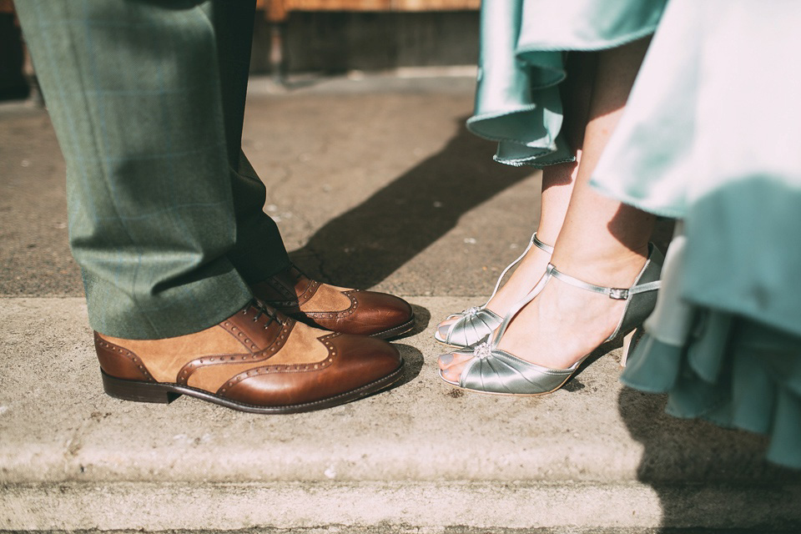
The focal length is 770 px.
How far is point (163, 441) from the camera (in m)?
0.714
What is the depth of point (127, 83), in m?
0.636
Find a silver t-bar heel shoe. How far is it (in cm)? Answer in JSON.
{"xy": [541, 377], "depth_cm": 76.1}
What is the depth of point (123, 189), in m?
0.659
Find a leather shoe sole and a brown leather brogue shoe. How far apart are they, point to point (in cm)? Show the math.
Leather shoe sole: at (178, 390), depth ≈ 74.4 cm
Brown leather brogue shoe: at (249, 364), depth ≈ 73.5 cm
Gap across the image ≈ 7.6 cm
Depth gap = 74.4 − 73.5 = 0.9 cm
Straight-line distance = √(gap across the image² + depth gap²) = √(7.6² + 0.9²) = 7.7 cm
